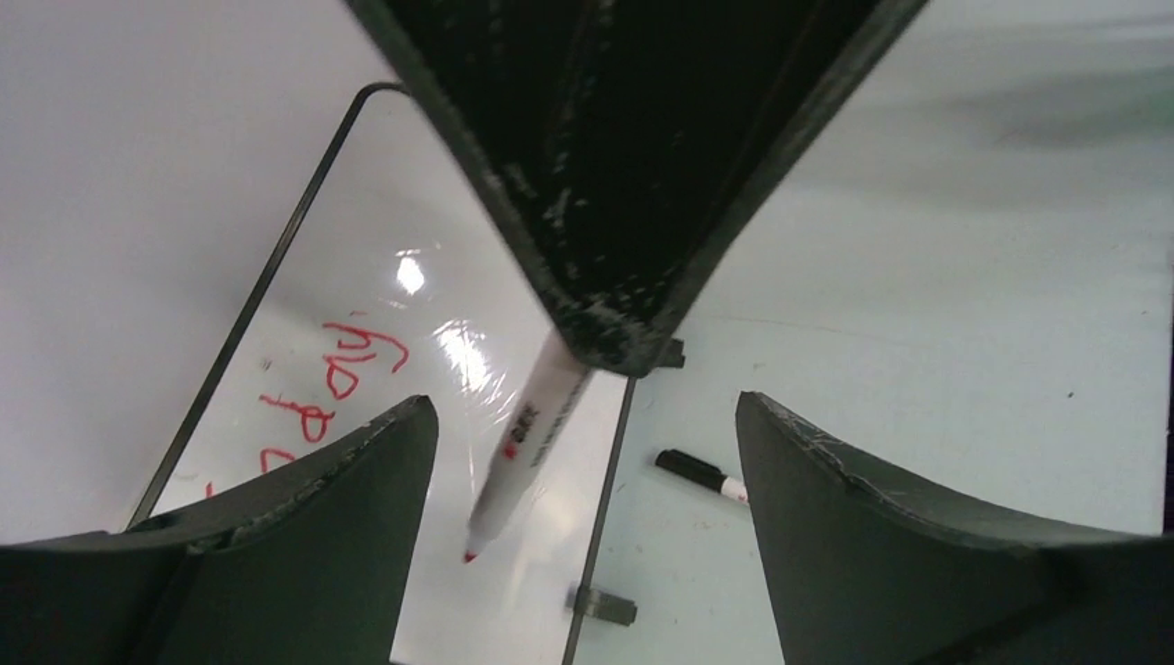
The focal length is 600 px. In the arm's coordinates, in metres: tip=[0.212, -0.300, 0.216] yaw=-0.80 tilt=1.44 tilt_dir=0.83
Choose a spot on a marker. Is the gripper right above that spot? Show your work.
Marker: pixel (560, 374)
Where the gripper would land: (754, 560)
Error right in the picture: about 0.018 m (measured in the arm's xy plane; from this camera angle, the point appears left of the landing spot)
Error up in the picture: about -0.016 m (measured in the arm's xy plane; from this camera angle, the point appears above the landing spot)
Picture right, in the arm's axes = (cos(yaw), sin(yaw)) = (cos(-0.80), sin(-0.80)) = (0.697, -0.717)
Picture up, in the arm's axes = (-sin(yaw), cos(yaw)) = (0.717, 0.697)
Move = error right * picture right + error up * picture up = 0.018 * (0.697, -0.717) + (-0.016) * (0.717, 0.697) = (0.001, -0.024) m
New position = tip + move = (0.212, -0.300) + (0.001, -0.024) = (0.213, -0.324) m
Length of the move = sqrt(0.001^2 + (-0.024)^2) = 0.024 m
Lined up (within 0.02 m)? 0.024 >= 0.02, so no
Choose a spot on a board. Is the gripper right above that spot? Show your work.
Board: pixel (402, 315)
Where the gripper would land: (754, 560)
Error right in the picture: about -0.143 m
Error up in the picture: about 0.114 m
Picture right, in the arm's axes = (cos(yaw), sin(yaw)) = (cos(-0.80), sin(-0.80)) = (0.697, -0.717)
Picture up, in the arm's axes = (-sin(yaw), cos(yaw)) = (0.717, 0.697)
Move = error right * picture right + error up * picture up = -0.143 * (0.697, -0.717) + 0.114 * (0.717, 0.697) = (-0.018, 0.182) m
New position = tip + move = (0.212, -0.300) + (-0.018, 0.182) = (0.194, -0.118) m
Length of the move = sqrt((-0.018)^2 + 0.182^2) = 0.183 m
Lined up (within 0.02 m)? 0.183 >= 0.02, so no
